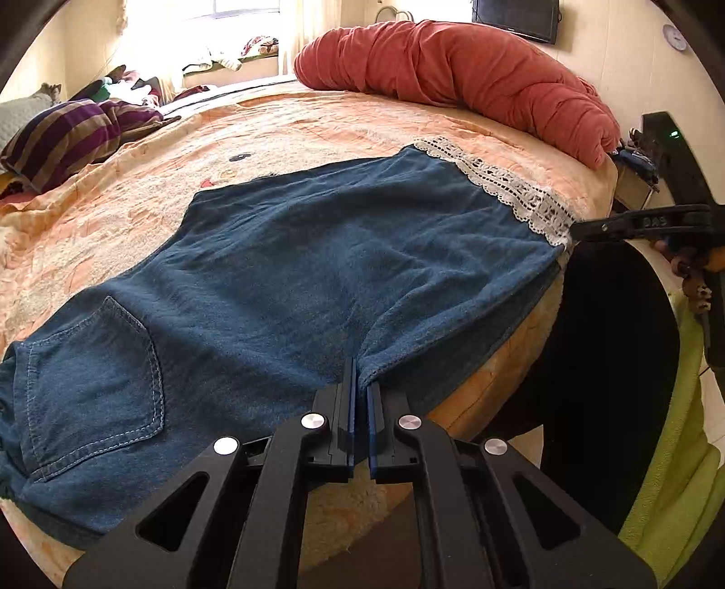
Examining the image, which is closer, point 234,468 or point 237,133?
point 234,468

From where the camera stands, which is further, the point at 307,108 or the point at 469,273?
the point at 307,108

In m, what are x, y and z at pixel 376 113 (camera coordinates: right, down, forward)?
(0.036, -0.398, 0.506)

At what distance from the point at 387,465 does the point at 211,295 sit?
12.7cm

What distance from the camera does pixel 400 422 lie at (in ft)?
0.25

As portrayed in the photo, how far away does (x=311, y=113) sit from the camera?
20.05 inches

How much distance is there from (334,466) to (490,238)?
181 mm

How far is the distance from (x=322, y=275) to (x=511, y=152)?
0.43 meters

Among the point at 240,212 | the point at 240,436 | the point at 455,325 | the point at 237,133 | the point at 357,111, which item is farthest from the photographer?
the point at 357,111

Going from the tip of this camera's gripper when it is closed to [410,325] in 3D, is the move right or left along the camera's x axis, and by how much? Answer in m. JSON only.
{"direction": "right", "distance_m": 0.025}

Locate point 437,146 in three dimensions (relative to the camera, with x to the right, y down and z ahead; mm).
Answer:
(85, -165, 262)

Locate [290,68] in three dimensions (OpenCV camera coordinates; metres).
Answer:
(-0.730, -2.414, 2.108)

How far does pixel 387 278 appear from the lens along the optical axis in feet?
0.50

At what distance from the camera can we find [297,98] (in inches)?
25.31

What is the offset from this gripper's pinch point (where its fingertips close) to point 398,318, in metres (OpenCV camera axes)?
(0.019, -0.025, 0.001)

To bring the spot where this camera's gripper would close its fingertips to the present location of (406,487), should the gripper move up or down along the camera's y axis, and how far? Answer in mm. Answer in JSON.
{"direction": "down", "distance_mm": 66}

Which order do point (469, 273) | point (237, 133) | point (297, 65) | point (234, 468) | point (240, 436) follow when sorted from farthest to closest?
point (297, 65) → point (237, 133) → point (469, 273) → point (240, 436) → point (234, 468)

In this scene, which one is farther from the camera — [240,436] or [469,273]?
[469,273]

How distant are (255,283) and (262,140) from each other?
0.36 m

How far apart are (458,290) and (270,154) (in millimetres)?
317

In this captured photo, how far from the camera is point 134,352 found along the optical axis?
0.11 metres

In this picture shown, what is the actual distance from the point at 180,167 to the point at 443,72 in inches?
27.07

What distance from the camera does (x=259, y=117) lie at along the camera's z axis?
501 millimetres

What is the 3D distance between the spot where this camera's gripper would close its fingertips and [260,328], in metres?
0.05

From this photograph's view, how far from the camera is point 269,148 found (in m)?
0.35

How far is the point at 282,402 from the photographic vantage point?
106mm

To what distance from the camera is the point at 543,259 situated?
17.1 centimetres
